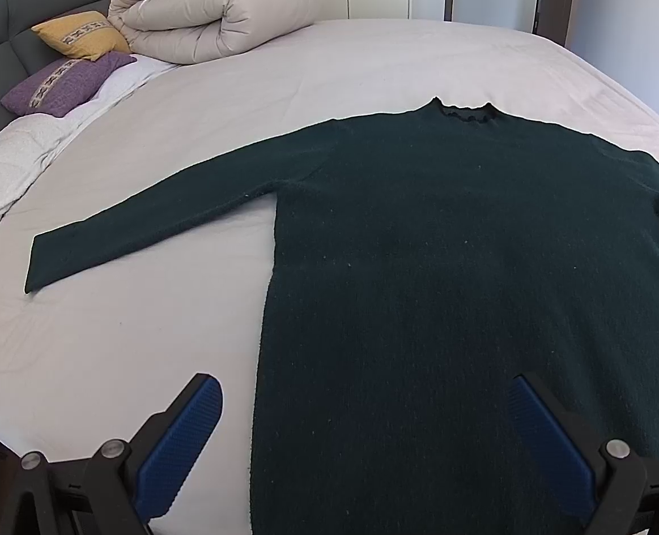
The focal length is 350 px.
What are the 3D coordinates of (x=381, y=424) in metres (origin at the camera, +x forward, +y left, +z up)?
(0.218, -0.034, -0.107)

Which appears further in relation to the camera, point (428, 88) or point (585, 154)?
point (428, 88)

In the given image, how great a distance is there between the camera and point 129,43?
1292 mm

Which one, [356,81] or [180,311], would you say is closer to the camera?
[180,311]

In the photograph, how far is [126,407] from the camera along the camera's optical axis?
0.24 m

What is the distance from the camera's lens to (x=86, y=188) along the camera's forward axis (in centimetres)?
53.7

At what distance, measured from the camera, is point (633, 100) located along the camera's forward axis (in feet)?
1.73

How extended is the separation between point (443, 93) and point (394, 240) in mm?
455

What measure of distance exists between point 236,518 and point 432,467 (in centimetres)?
13.4

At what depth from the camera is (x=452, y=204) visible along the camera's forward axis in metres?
0.36

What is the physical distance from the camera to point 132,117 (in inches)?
31.15

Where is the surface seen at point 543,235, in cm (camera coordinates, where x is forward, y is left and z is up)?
(32.4, -22.9, 3.5)

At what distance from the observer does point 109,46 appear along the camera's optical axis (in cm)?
113.3

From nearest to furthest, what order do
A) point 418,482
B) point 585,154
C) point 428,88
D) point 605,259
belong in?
point 418,482
point 605,259
point 585,154
point 428,88

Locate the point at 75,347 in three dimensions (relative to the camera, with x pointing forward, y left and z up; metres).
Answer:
(0.274, 0.255, -0.077)

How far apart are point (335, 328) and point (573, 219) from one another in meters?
0.31

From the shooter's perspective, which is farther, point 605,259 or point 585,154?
point 585,154

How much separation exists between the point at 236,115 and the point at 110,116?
0.60 m

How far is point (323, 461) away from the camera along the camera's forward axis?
20.4 cm

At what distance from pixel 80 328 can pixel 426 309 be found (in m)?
0.34

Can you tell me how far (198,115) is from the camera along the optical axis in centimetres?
68.0

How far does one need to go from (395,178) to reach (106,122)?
940 millimetres

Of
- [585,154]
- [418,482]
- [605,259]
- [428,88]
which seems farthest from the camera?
[428,88]
